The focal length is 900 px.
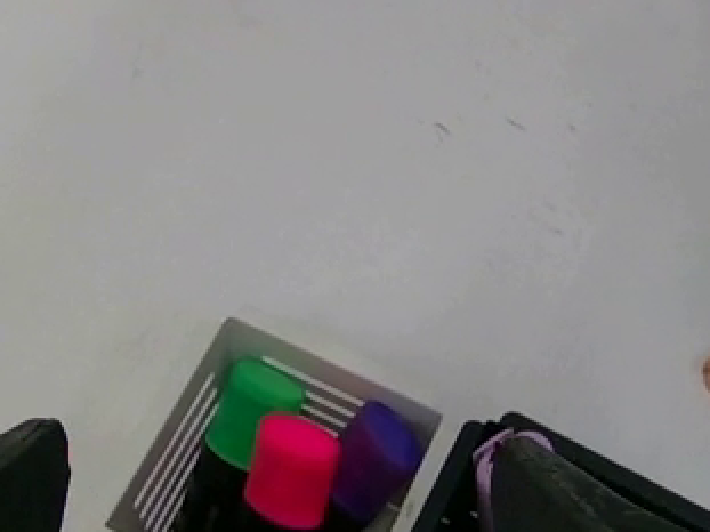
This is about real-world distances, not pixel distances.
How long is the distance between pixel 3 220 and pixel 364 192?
0.558 feet

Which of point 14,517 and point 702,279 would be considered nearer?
point 14,517

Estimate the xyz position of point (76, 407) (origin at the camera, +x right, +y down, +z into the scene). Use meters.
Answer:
(-0.117, 0.060, 0.369)

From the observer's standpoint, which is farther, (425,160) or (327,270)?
(425,160)

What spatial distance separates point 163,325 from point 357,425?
0.487 feet

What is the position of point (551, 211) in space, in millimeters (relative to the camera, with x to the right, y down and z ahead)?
(93, -25, 439)

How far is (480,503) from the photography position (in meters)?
0.262

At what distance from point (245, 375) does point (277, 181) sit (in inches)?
6.69

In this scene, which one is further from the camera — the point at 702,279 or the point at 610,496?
the point at 702,279

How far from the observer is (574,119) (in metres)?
0.469

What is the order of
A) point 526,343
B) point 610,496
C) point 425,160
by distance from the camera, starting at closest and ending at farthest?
point 610,496 < point 526,343 < point 425,160

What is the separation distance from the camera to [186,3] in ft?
1.618

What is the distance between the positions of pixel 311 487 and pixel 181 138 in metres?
0.231

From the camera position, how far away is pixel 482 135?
460mm

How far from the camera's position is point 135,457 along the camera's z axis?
0.842 feet

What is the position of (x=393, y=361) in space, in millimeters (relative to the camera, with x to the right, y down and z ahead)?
(17, 42, 391)

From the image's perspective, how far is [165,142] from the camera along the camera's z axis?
44.3 cm

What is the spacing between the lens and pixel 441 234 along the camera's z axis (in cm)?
42.8

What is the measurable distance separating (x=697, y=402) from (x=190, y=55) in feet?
0.983

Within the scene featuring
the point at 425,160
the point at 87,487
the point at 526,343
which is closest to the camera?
the point at 87,487

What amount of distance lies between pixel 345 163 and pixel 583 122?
125 mm

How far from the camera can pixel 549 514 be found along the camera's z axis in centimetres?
11.2

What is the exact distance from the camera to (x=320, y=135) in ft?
1.485
